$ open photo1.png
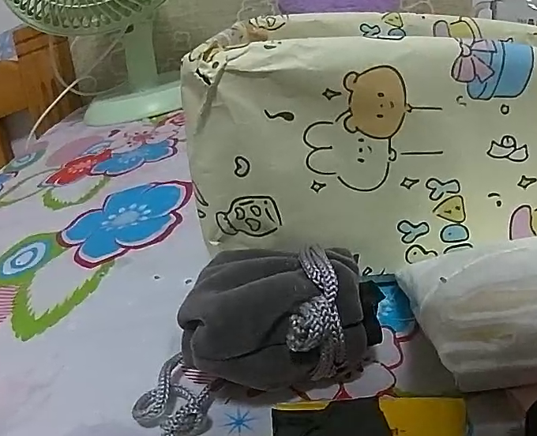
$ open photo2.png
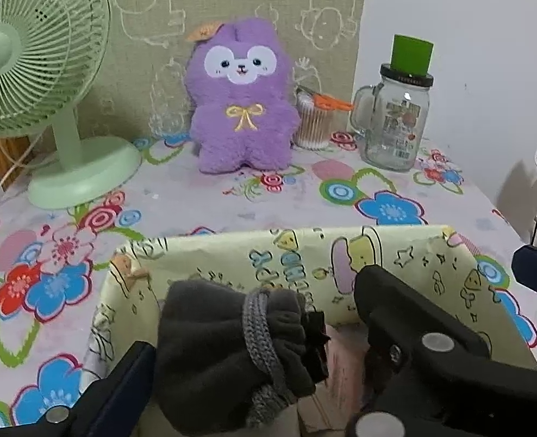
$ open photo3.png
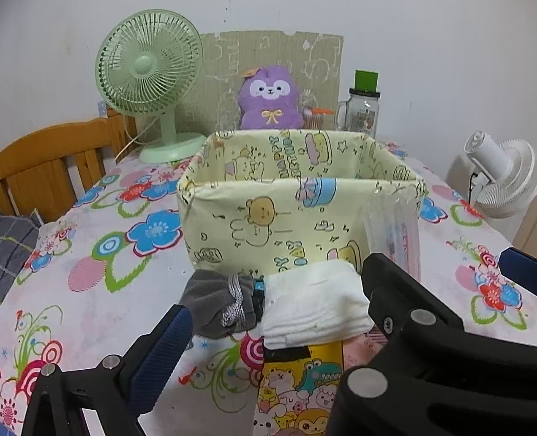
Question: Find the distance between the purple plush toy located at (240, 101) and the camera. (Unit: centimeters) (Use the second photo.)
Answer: 38.3 cm

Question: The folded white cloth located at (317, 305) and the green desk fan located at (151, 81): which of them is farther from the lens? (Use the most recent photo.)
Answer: the green desk fan

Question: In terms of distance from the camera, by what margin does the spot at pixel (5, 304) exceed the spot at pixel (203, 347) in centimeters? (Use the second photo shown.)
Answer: 13.8 cm

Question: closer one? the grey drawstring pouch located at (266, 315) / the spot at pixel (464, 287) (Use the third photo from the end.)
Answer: the spot at pixel (464, 287)

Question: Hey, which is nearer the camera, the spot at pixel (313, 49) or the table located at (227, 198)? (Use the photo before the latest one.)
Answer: the table located at (227, 198)

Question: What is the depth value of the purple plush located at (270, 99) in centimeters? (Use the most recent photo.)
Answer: 52.8 cm

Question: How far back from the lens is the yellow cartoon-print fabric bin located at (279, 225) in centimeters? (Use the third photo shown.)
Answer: 19.0 cm

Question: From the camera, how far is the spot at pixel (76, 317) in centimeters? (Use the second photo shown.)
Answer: 23.6 cm

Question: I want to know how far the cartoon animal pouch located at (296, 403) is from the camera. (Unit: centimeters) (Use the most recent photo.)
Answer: 11.6 cm

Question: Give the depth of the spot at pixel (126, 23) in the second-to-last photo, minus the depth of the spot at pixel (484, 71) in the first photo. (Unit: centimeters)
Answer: 25.8 cm

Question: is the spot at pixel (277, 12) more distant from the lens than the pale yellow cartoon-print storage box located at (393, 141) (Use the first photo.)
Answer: yes

